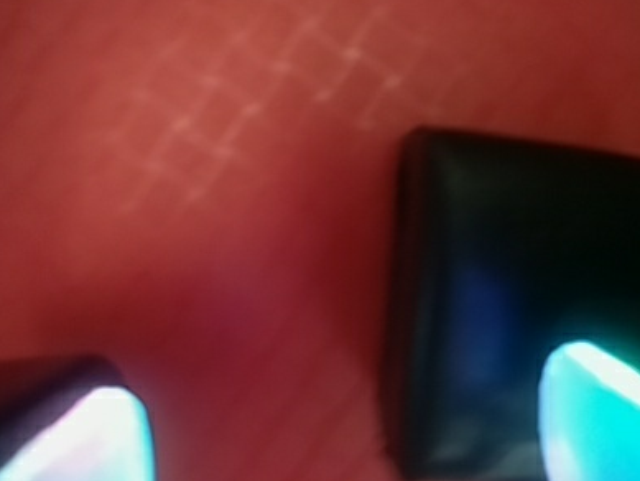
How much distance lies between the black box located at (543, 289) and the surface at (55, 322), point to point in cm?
Straight line: 7.9 centimeters.
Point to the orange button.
I'd need a view that shows the orange button, and this one doesn't.
